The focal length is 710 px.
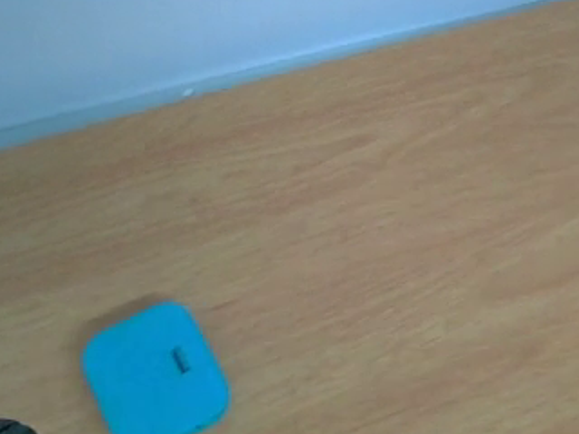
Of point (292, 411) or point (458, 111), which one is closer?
point (292, 411)

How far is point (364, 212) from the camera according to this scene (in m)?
0.412

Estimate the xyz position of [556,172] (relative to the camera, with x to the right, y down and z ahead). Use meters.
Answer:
(0.166, -0.028, 0.424)

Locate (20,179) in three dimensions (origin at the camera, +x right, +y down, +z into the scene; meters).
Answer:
(-0.154, -0.022, 0.428)

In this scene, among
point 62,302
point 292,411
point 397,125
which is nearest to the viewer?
point 292,411

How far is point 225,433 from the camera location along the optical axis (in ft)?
1.152

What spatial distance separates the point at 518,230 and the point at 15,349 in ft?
0.918

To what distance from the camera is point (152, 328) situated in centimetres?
36.2

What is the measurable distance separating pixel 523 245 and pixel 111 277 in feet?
0.760

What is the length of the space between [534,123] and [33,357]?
32.3cm

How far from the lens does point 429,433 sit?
13.68 inches

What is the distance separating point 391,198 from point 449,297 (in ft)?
0.231

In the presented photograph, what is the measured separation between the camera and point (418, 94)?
1.499 feet

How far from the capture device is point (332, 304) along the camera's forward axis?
0.383 metres

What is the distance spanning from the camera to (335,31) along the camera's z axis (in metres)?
0.471

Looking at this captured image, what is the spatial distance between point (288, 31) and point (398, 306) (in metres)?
0.193

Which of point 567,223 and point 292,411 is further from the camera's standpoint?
point 567,223

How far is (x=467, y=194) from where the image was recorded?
0.418 metres

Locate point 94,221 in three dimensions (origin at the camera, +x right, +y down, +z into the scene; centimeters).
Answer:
(-10.8, 0.2, 41.3)

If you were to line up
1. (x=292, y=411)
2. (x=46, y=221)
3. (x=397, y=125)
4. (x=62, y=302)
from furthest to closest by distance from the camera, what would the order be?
1. (x=397, y=125)
2. (x=46, y=221)
3. (x=62, y=302)
4. (x=292, y=411)

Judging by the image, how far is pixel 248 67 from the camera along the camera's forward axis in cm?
47.4

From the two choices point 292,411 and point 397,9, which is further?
point 397,9

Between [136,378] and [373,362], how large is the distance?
118mm
